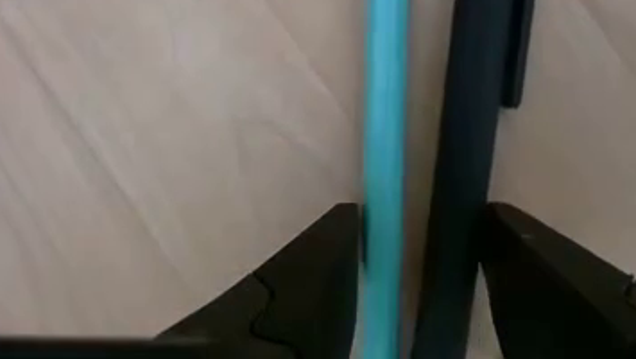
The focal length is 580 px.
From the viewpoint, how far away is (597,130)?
9.7 cm

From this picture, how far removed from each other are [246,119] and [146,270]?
3.7cm

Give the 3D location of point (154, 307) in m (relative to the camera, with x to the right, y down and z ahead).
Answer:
(-0.032, 0.025, 0.120)

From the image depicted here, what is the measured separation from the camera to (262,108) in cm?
10.9

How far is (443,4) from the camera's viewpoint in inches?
3.89

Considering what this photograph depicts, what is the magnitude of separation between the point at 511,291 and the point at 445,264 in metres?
0.014

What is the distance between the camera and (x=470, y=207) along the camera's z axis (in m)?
0.098

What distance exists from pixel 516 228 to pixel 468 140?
0.64 inches

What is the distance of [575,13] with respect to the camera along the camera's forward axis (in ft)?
0.311

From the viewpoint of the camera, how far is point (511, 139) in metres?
0.100

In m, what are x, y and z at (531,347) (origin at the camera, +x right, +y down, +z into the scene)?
(0.030, 0.024, 0.081)

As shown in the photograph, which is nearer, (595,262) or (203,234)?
(595,262)

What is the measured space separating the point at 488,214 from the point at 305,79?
4.1 centimetres

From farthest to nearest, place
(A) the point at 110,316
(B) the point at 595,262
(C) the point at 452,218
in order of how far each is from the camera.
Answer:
(A) the point at 110,316 → (C) the point at 452,218 → (B) the point at 595,262

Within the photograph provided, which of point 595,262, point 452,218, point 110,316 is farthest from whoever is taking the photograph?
point 110,316

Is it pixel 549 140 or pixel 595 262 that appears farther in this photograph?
pixel 549 140

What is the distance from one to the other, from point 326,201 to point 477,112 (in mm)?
33

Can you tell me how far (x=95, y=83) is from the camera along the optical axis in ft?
0.376

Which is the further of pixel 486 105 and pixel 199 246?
pixel 199 246

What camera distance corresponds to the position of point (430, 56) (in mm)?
101

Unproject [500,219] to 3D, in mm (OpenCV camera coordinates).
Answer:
(31, 7, 96)

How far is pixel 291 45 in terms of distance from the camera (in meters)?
0.106

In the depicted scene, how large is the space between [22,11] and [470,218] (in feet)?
0.307
